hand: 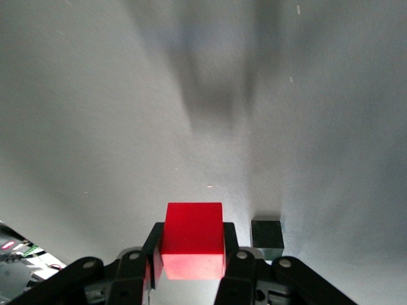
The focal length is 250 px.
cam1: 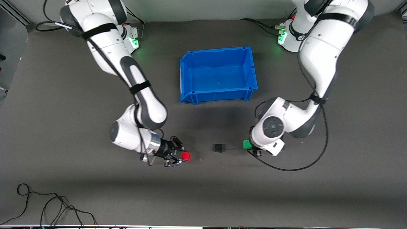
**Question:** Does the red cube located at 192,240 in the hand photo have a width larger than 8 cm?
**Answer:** no

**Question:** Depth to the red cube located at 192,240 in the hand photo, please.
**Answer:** 14.2 cm

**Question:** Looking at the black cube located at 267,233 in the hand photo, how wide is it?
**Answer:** 3.6 cm

